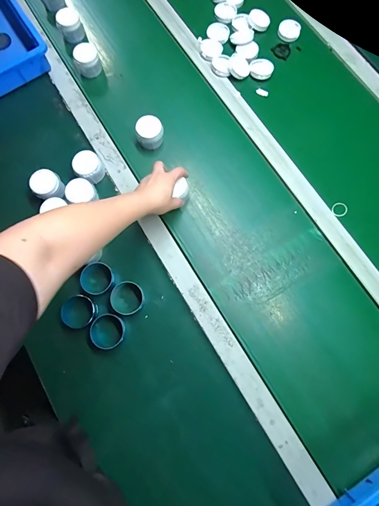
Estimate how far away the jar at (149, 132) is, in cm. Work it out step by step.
Edges: (149, 114), (149, 150)
Actual size ≈ 8.7 cm
Size in the image = 150 − 114 = 36 px
Focal length ≈ 290 px
Distance from the camera = focal length × actual size ÷ size in the image = 290 × 8.7 ÷ 36 = 70.1 cm
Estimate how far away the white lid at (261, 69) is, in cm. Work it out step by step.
Edges: (249, 69), (274, 69)
Actual size ≈ 6.5 cm
Size in the image = 274 − 249 = 25 px
Distance from the camera = focal length × actual size ÷ size in the image = 290 × 6.5 ÷ 25 = 75.4 cm
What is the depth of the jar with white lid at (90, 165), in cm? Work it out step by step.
Edges: (78, 152), (98, 183)
Actual size ≈ 8.8 cm
Size in the image = √((98 − 78)² + (183 − 152)²) = 37 px
Distance from the camera = focal length × actual size ÷ size in the image = 290 × 8.8 ÷ 37 = 69.0 cm
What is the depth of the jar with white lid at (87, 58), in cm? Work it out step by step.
Edges: (81, 42), (93, 78)
Actual size ≈ 9.9 cm
Size in the image = √((93 − 81)² + (78 − 42)²) = 38 px
Distance from the camera = focal length × actual size ÷ size in the image = 290 × 9.9 ÷ 38 = 75.6 cm
